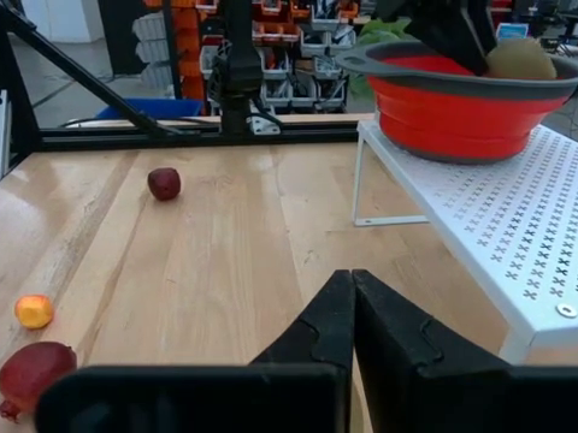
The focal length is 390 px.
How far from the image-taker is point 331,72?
228.9cm

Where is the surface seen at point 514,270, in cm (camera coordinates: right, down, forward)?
(12.9, 3.1, 21.3)

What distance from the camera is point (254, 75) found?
67.6 centimetres

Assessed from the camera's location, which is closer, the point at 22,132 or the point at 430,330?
the point at 430,330

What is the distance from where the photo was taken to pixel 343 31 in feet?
7.230

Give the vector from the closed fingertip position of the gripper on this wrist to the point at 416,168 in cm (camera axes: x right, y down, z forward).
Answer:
(9.3, -6.0, 22.0)

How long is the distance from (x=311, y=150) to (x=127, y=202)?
1.098 feet

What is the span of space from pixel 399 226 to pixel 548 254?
0.924ft

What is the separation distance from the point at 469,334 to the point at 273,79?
2172mm

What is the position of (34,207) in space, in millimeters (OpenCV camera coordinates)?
(-349, -12, 548)

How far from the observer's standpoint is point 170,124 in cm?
83.5

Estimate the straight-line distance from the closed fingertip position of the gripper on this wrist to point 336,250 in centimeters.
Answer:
35.5

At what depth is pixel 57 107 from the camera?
11.526 feet

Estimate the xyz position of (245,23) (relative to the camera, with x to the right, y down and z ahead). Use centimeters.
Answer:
(-7.1, -31.6, 63.7)

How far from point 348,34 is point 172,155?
73.49 inches

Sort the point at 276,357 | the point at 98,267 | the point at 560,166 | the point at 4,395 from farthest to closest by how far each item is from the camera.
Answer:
the point at 98,267
the point at 560,166
the point at 4,395
the point at 276,357

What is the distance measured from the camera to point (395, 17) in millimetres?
316

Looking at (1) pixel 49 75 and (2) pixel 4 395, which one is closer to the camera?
(2) pixel 4 395

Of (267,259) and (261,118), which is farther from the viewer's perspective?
(261,118)

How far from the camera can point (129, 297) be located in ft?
1.294

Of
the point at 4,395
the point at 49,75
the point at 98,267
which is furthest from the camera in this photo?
the point at 49,75

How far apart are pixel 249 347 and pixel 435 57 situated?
1.157ft

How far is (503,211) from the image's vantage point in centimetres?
27.0

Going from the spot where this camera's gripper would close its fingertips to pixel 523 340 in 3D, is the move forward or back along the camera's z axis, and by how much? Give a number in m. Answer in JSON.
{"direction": "forward", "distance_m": 0.072}

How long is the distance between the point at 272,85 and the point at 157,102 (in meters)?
0.779

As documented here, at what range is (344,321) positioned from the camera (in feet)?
0.235

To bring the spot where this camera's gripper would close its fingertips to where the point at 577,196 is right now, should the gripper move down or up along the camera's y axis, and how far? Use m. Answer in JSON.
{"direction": "up", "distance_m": 0.035}
